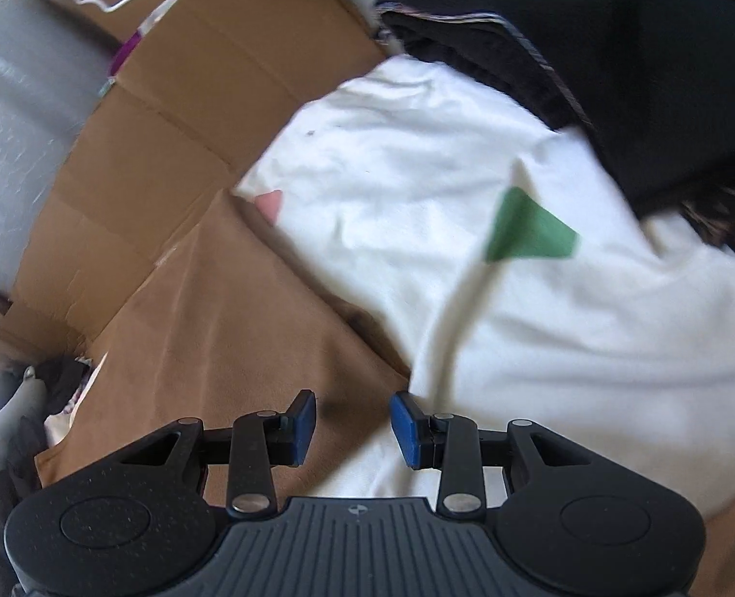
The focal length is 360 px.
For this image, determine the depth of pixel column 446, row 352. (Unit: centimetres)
15.6 centimetres

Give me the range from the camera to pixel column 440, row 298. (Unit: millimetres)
164 millimetres

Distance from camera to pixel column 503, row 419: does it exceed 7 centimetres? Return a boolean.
true

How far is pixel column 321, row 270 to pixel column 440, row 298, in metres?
0.091 metres

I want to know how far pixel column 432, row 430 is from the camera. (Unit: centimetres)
9.6 centimetres

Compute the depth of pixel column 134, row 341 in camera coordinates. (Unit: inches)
12.5 inches

